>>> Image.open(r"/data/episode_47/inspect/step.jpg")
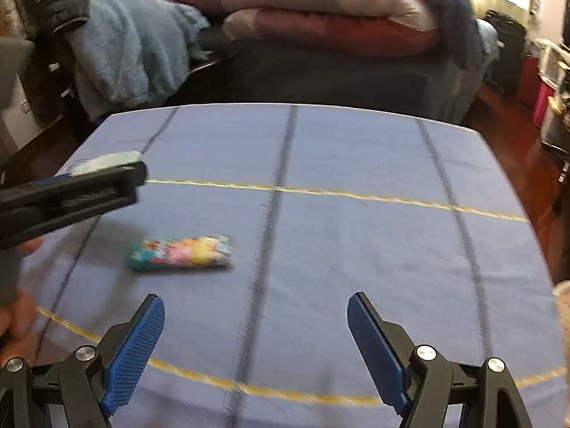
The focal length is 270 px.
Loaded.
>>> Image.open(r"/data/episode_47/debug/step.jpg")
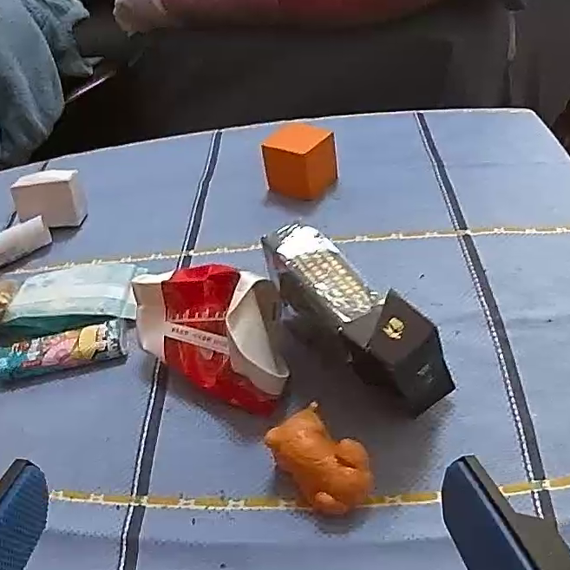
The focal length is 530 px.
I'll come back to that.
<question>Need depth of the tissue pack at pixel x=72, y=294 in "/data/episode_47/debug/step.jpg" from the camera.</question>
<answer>~295 mm</answer>
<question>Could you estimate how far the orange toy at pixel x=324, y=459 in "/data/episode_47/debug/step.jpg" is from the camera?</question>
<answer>~189 mm</answer>
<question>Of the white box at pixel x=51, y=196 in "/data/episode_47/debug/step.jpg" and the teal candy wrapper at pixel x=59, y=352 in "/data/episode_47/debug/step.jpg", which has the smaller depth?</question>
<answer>the teal candy wrapper</answer>
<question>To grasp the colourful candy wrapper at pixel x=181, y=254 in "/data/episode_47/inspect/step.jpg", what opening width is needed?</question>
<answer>~21 mm</answer>
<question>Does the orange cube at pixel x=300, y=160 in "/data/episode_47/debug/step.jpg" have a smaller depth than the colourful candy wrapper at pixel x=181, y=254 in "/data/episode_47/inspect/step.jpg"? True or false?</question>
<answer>false</answer>
